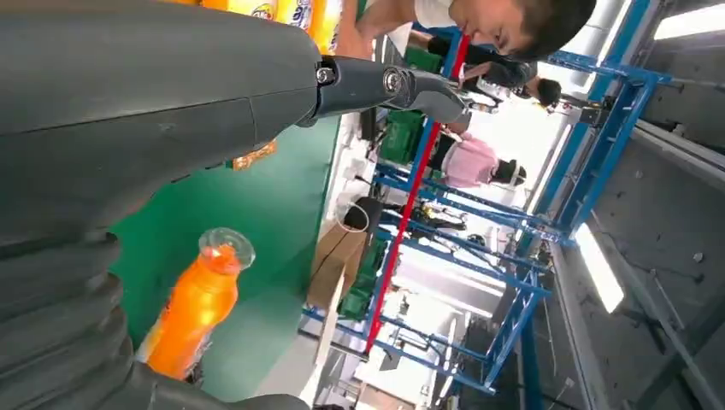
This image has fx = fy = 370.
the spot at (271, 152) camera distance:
65 centimeters
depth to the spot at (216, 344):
70 centimeters
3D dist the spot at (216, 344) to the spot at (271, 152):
38 centimeters
